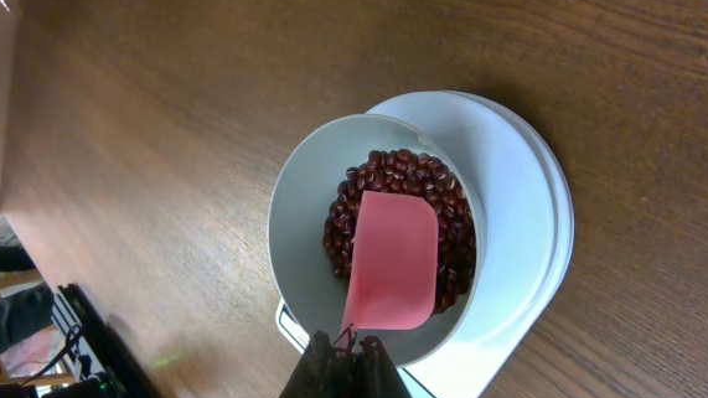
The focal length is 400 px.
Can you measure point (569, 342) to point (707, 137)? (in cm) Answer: About 11.9 cm.
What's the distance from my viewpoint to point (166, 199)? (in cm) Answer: About 43.9 cm.
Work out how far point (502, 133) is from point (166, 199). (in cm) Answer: About 37.1 cm.
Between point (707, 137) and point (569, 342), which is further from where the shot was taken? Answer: Point (569, 342).
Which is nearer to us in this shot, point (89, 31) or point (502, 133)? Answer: Point (502, 133).
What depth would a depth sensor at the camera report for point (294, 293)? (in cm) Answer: About 22.2 cm.
